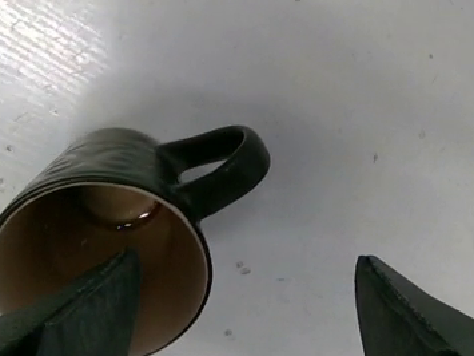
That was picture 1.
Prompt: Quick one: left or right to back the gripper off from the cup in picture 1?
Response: right

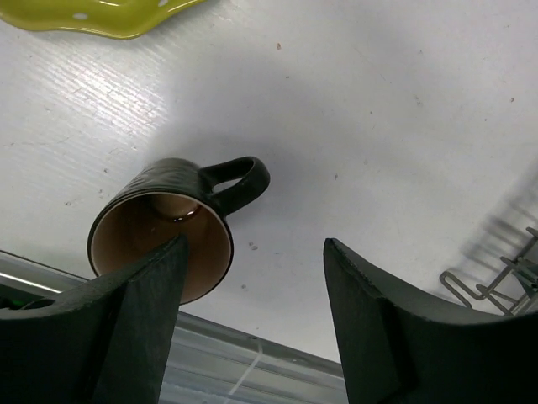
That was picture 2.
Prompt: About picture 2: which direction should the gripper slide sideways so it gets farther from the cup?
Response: right

